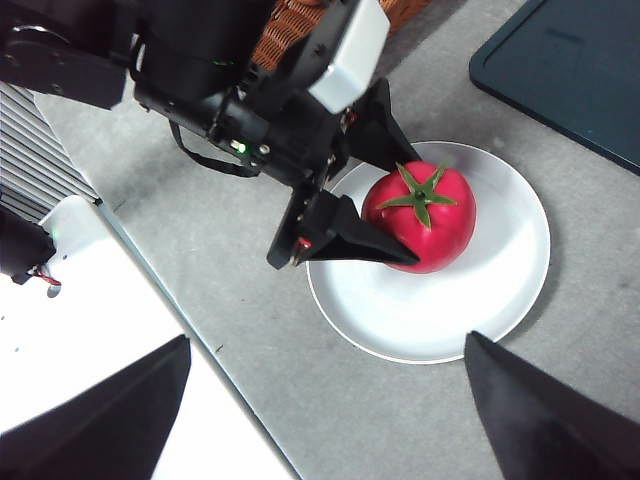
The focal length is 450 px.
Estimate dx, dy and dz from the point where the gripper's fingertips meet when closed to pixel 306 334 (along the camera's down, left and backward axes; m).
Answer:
(0.050, 0.019, -0.250)

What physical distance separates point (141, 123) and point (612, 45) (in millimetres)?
500

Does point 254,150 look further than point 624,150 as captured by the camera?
No

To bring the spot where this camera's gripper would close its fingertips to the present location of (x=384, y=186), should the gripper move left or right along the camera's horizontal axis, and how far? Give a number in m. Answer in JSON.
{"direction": "right", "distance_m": 0.038}

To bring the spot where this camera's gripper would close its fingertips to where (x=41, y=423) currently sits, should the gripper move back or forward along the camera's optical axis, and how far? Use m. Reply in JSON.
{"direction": "back", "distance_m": 0.045}

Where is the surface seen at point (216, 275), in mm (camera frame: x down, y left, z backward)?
(35, 106, -428)

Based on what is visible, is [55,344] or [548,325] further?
[55,344]

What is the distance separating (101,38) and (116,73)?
17 millimetres

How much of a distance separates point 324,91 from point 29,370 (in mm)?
438

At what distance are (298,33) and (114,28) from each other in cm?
33.0

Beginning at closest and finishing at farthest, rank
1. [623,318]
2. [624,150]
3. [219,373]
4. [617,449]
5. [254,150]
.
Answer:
[617,449] < [254,150] < [623,318] < [624,150] < [219,373]

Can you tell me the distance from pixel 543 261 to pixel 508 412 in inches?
9.89

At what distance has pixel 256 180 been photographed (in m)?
0.46

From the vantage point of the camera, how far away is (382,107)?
1.005ft

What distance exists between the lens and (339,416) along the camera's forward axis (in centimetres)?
33.9

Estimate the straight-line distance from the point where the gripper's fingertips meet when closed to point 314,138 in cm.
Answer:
15.9

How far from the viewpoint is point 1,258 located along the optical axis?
1.520 feet

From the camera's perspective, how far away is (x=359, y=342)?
0.34 m

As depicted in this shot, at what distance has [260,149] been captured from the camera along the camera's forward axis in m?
0.25

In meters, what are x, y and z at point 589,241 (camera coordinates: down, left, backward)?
(0.002, -0.188, -0.326)

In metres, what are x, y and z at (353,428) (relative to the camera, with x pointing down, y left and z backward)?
(0.140, -0.019, -0.332)

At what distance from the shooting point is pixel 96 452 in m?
0.08

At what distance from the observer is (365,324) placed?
0.35m

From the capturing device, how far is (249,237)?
0.43 meters

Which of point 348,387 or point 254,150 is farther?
point 348,387

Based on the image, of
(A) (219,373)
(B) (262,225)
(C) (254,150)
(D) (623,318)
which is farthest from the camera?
(B) (262,225)

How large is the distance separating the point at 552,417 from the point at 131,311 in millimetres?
431
